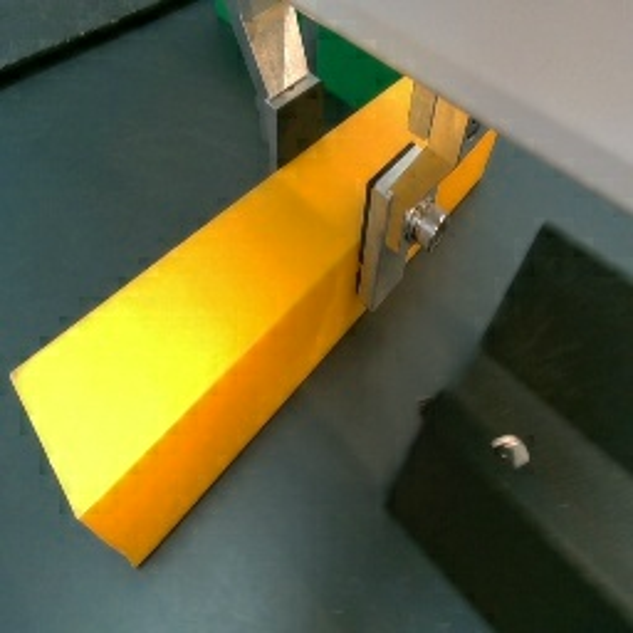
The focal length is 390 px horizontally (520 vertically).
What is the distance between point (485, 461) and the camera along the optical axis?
78 millimetres

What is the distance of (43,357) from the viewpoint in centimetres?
9.4

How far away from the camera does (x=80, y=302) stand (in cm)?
15.5

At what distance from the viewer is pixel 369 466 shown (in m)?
0.128

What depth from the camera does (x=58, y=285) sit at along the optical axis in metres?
0.158

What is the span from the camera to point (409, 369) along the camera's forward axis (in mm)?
145

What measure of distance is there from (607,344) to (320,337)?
9.2 cm

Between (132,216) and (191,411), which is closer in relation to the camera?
(191,411)

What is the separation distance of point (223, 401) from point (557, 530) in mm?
76

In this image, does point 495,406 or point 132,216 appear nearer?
point 495,406

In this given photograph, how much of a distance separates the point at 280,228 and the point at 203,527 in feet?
0.238

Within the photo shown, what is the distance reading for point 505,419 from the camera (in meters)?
0.130

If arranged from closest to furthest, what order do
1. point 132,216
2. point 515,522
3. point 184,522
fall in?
point 515,522
point 184,522
point 132,216

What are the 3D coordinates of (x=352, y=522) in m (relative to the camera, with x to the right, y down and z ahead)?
(0.013, 0.047, 0.119)

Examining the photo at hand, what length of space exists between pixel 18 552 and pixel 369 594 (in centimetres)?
10.2

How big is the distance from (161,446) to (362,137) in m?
0.108

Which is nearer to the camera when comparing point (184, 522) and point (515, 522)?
point (515, 522)

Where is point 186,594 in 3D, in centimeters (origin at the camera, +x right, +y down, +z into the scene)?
(-3.4, 5.8, 10.8)

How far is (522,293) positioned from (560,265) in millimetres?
13

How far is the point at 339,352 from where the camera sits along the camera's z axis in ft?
0.485

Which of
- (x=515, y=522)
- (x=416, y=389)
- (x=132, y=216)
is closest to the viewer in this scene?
(x=515, y=522)

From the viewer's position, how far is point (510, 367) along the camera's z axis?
0.449 ft

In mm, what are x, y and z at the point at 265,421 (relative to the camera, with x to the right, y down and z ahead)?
(-14, 26, 129)
